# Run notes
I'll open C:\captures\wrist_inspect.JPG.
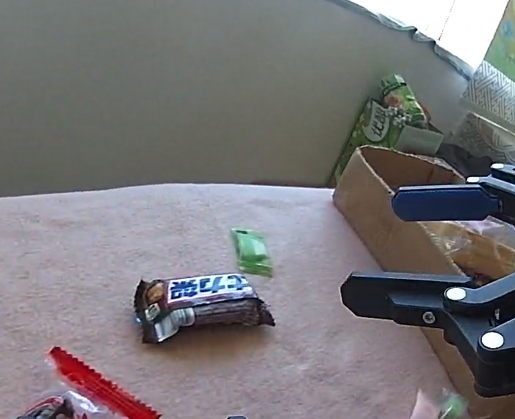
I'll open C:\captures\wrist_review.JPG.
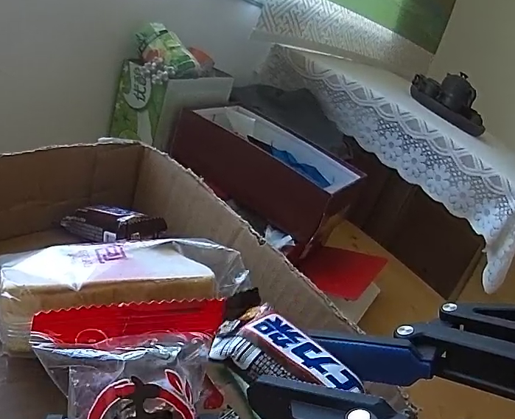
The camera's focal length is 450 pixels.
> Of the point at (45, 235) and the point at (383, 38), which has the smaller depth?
the point at (45, 235)
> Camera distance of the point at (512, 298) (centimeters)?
119.3 centimetres
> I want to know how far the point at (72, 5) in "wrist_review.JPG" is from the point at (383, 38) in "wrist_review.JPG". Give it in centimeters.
118.3 centimetres
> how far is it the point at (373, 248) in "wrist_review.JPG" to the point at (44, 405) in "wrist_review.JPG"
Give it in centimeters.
92.4 centimetres
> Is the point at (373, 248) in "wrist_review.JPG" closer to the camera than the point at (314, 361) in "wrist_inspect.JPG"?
no
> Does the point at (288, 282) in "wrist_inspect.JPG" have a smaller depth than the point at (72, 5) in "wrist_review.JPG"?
yes
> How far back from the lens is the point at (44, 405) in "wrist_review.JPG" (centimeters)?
18.6 centimetres
